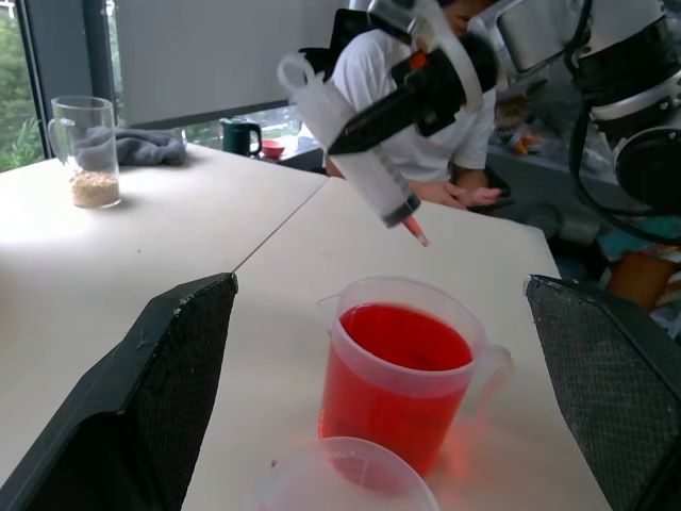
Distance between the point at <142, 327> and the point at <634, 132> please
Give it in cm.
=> 34.7
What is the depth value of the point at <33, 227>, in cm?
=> 45.1
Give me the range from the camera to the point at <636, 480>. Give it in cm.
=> 6.2
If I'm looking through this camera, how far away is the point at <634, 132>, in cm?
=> 29.6
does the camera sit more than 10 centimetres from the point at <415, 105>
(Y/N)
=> Y
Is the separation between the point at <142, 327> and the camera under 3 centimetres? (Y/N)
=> N
